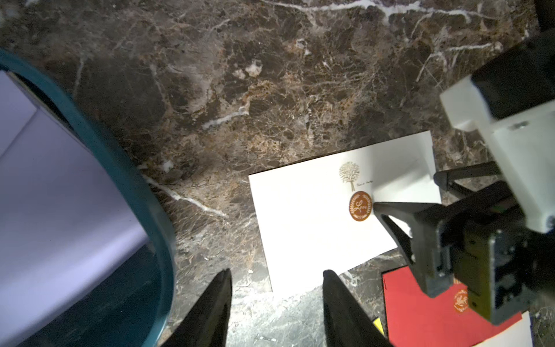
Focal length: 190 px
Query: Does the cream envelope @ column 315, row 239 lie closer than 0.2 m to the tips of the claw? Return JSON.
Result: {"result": true}
